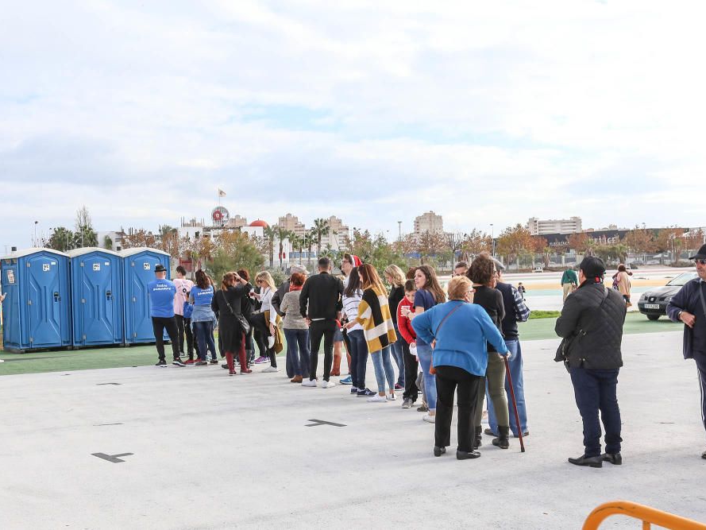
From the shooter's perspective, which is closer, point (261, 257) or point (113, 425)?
point (113, 425)

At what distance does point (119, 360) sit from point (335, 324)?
6.17 meters

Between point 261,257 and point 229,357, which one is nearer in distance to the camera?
point 229,357

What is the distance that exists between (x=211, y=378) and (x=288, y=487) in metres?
6.84

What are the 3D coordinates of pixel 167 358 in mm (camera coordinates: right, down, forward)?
(-3567, 1800, 15404)

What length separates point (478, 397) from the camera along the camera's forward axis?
7061mm

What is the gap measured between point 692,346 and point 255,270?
107 ft

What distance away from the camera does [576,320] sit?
6340 mm

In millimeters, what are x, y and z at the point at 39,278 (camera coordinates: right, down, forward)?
(-6624, 285, 16998)

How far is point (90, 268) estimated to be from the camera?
57.5ft

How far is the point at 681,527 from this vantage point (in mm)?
2576

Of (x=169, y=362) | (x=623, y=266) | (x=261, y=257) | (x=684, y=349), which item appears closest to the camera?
(x=684, y=349)

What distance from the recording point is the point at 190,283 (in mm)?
15066

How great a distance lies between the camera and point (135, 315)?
17978mm

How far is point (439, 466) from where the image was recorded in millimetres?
6475

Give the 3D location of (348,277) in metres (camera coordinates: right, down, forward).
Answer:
(-0.07, 0.18, 11.09)

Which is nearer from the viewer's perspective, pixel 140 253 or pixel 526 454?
pixel 526 454

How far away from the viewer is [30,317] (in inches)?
664

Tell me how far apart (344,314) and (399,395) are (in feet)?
4.75

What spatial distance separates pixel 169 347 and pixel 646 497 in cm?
1389

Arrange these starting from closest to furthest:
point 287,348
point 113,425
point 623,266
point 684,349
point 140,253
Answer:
point 684,349
point 113,425
point 287,348
point 140,253
point 623,266

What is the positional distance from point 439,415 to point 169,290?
840 centimetres

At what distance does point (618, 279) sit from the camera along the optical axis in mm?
21436
